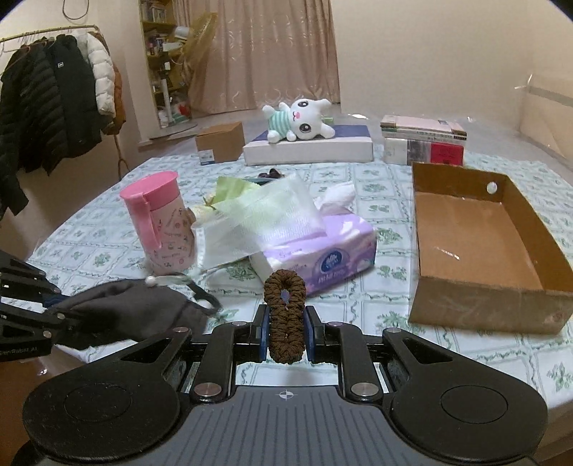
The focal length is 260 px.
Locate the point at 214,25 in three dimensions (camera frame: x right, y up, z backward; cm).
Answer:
(-50.8, 157.5, -136.7)

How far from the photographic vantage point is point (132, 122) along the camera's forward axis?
5.217 ft

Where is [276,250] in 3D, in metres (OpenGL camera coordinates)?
(-0.010, -0.003, -0.279)

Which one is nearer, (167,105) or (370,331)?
(370,331)

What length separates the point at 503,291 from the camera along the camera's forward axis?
0.191 metres

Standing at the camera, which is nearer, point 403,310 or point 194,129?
point 403,310

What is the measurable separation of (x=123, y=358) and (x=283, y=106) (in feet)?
2.454

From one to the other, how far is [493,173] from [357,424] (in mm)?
561

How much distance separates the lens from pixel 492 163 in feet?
2.032

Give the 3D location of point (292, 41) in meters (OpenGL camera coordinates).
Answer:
(0.055, 1.687, -1.723)

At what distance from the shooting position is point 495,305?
201 millimetres

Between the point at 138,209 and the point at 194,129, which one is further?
the point at 194,129

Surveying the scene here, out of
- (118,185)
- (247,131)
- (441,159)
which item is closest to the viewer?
(441,159)

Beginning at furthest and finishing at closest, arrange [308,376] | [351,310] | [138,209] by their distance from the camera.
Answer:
1. [138,209]
2. [351,310]
3. [308,376]

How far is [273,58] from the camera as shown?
1.833 metres

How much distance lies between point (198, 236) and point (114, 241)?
282 mm

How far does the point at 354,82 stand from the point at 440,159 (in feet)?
3.172

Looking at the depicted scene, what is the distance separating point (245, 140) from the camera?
1005 mm

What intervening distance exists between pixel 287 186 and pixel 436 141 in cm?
50.5

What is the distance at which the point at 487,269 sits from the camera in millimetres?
295

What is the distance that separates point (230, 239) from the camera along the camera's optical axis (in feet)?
1.029

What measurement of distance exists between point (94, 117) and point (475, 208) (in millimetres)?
1488

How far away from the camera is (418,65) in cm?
110.9
